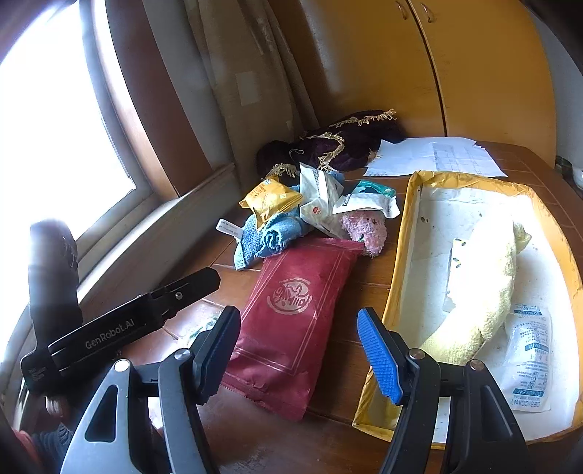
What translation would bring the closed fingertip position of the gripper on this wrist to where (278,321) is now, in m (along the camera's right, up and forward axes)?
(-0.014, -0.020, 0.043)

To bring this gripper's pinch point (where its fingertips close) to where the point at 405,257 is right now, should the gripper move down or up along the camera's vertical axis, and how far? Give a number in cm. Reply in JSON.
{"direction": "up", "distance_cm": 3.0}

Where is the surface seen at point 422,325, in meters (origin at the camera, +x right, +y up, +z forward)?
(0.104, -0.062, 0.156)

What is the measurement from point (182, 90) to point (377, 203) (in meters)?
0.451

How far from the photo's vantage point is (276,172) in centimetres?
46.8

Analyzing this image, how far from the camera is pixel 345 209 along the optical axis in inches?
9.19

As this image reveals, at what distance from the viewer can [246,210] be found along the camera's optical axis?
0.467 meters

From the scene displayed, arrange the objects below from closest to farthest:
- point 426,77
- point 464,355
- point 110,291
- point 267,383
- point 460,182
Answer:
1. point 464,355
2. point 267,383
3. point 460,182
4. point 110,291
5. point 426,77

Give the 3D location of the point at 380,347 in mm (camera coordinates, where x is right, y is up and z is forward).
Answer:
(35, -40, 82)

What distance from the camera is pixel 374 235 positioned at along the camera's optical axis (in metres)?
0.232

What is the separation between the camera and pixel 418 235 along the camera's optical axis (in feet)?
0.746

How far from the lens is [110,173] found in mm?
337

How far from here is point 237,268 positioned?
0.299 m

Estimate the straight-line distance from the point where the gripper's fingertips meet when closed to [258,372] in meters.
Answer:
0.061

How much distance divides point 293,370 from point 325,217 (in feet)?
0.523

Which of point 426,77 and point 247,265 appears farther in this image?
point 426,77

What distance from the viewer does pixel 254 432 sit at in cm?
13.3

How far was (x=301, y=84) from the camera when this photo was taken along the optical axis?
55.4 cm

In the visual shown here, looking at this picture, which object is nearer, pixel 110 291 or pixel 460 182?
pixel 460 182

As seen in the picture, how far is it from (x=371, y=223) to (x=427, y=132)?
51.1 centimetres

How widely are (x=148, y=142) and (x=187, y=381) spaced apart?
0.433 meters

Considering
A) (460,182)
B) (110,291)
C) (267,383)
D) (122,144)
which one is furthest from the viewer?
(122,144)

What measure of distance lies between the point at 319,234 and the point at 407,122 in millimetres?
523

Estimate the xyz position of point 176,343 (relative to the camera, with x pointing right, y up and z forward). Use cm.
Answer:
(-14.6, -11.4, 23.1)

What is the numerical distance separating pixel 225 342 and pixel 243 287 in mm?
188

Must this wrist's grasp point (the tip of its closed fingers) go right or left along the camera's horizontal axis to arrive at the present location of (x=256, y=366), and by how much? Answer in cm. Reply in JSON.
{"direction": "left", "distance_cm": 3.0}
